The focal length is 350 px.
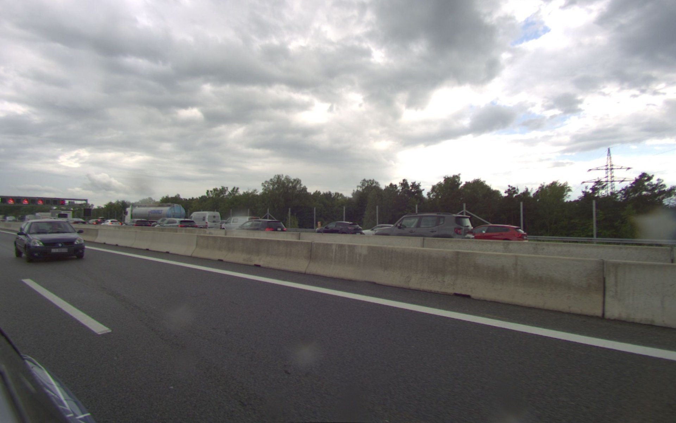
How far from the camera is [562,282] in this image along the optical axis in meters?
5.37

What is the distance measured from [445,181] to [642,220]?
33.5 m

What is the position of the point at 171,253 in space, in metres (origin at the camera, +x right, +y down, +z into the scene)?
(-6.29, 1.67, 13.76)

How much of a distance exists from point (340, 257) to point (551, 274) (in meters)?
4.28

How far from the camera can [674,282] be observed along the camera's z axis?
4.59m

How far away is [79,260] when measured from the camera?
1237 centimetres

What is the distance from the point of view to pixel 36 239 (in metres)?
14.0

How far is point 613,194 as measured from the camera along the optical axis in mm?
64845

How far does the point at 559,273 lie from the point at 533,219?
6107cm

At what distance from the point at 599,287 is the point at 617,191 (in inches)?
2534

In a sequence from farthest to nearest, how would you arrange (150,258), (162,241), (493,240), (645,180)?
(645,180) → (162,241) → (150,258) → (493,240)

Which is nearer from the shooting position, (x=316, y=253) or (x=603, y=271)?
(x=603, y=271)

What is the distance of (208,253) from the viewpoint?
12.2m

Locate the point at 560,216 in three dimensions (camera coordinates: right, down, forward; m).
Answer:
(37.79, 1.03, 58.35)

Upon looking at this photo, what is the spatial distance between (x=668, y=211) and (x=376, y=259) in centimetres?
6791

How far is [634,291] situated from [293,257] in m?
6.87

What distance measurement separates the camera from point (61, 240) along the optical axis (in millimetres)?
14576

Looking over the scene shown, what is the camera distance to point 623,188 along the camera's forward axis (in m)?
52.7

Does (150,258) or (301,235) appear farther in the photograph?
(301,235)

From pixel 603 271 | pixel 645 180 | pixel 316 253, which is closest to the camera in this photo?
pixel 603 271

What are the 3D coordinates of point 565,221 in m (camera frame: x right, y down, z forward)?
(37.83, 1.83, 56.95)

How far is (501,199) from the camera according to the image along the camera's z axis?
64051 mm

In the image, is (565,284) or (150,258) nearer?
(565,284)
